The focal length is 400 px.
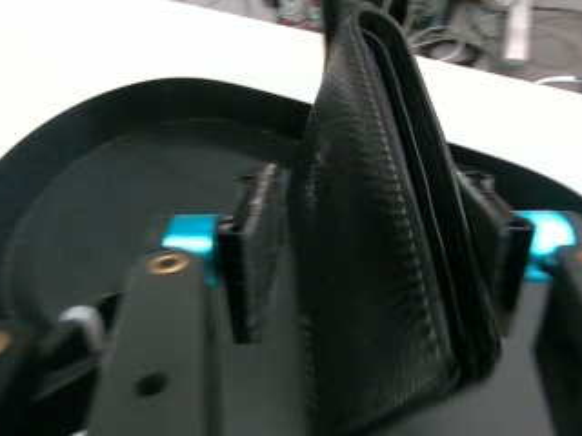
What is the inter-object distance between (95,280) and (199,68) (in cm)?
16.7

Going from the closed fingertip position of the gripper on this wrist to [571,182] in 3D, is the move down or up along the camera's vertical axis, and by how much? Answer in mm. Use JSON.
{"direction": "up", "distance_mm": 25}

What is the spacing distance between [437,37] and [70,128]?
4.714 ft

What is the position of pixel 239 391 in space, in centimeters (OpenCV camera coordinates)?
(-1.9, 6.4, 14.8)

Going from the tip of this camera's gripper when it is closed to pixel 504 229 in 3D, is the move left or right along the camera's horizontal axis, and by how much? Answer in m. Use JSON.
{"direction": "right", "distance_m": 0.023}

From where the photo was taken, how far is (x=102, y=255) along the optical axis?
19.2 cm

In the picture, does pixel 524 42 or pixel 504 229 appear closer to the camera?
pixel 504 229

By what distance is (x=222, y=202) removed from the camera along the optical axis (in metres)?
0.202

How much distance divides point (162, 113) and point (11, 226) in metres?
0.096

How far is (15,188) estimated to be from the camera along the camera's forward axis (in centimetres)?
20.8

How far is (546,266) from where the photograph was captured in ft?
0.251

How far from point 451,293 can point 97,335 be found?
0.071 m

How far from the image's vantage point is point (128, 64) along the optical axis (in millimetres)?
296

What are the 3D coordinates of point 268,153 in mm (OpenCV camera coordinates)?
(-12, -35, 219)

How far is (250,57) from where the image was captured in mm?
284

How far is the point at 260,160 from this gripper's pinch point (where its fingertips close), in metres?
0.117

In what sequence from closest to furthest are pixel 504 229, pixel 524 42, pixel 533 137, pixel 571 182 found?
pixel 504 229 → pixel 571 182 → pixel 533 137 → pixel 524 42

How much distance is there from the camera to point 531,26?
130.4 cm

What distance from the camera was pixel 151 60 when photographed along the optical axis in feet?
0.970

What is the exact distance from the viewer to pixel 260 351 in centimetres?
15.4

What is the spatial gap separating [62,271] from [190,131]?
0.327 ft

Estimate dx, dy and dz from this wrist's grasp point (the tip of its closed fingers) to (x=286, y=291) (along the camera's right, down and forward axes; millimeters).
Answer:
(-21, 25, 57)

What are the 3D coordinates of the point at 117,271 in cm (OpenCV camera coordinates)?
(-7.8, 2.4, 18.5)

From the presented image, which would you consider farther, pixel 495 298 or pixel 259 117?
pixel 259 117

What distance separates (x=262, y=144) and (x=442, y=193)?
146 mm

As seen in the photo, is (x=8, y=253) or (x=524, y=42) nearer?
(x=8, y=253)

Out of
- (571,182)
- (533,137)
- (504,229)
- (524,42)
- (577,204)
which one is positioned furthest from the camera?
(524,42)
